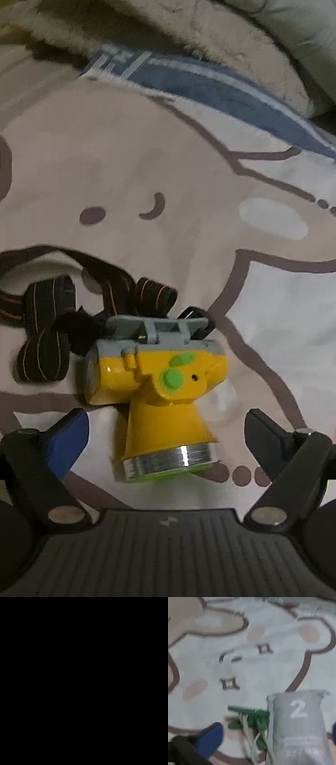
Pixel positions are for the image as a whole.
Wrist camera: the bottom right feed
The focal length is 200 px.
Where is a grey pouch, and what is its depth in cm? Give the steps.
Location: (298, 733)
Endpoints: (268, 734), (327, 736)
Size in the image = √((327 − 268)² + (736 − 734)²) = 59 px
Real size ≈ 7.1 cm
Depth = focal length × real size / size in the image = 200 × 7.1 / 59 = 24.1 cm
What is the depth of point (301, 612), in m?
0.42
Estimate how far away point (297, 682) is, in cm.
30.6
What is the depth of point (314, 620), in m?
0.40
